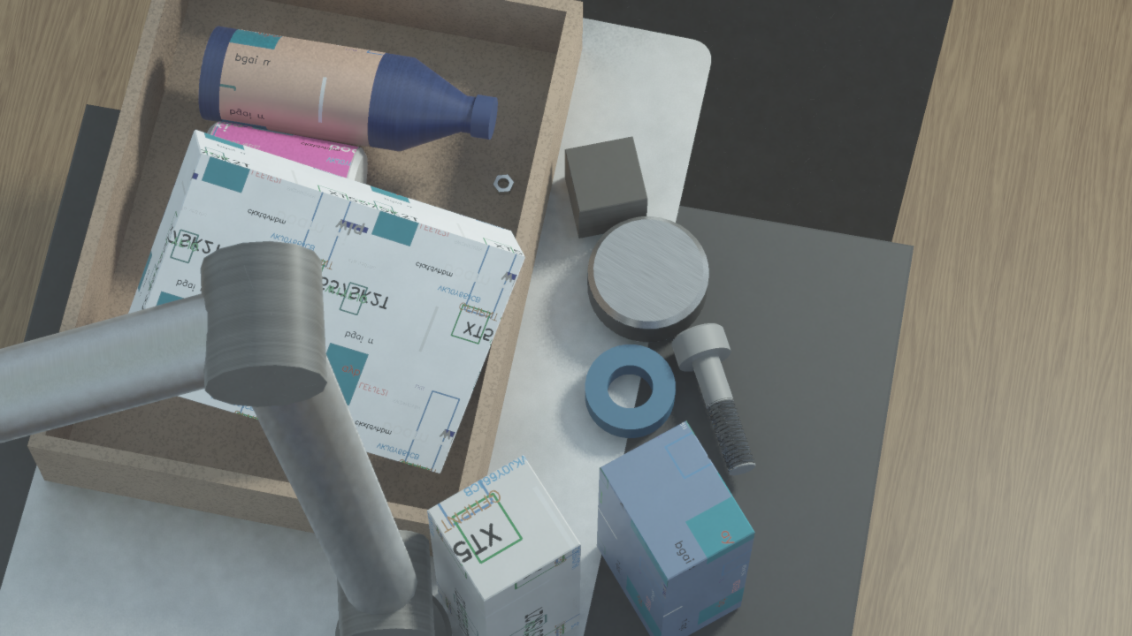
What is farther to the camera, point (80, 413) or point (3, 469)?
point (3, 469)

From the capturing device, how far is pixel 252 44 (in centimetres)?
221.5

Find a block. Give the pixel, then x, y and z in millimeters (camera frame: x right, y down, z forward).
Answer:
[604, 185], at (27, -93, 2221)

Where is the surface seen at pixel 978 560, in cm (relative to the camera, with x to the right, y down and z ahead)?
(40.8, 24.0, 313.2)

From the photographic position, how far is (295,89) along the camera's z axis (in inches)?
86.70

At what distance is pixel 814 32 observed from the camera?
105.45 inches

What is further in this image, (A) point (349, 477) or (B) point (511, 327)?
(B) point (511, 327)

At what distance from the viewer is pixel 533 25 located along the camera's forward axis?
89.44 inches

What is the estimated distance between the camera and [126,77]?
3320mm

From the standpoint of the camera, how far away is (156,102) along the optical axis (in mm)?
2276

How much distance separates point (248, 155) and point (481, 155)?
26.1 centimetres

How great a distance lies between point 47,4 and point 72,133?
0.154 meters

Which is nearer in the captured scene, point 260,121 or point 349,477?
point 349,477

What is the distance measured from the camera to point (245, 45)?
221.4cm

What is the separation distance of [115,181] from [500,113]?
28.8 cm

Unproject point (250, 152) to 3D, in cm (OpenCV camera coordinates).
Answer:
(-20.7, -10.9, 207.4)

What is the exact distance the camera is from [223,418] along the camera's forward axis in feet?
7.243

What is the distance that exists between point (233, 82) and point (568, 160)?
0.789 ft
